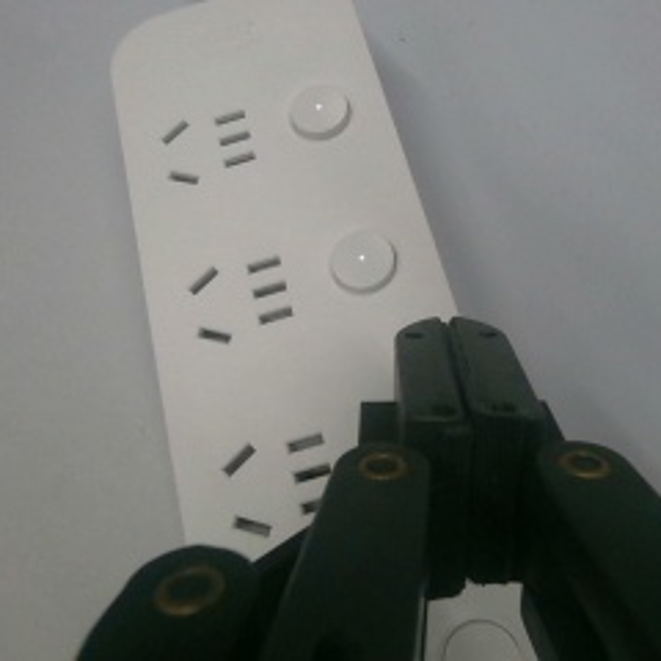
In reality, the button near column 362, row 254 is 14 millimetres wide.
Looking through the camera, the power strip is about 134 millimetres away.
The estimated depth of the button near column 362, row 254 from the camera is 132 millimetres.
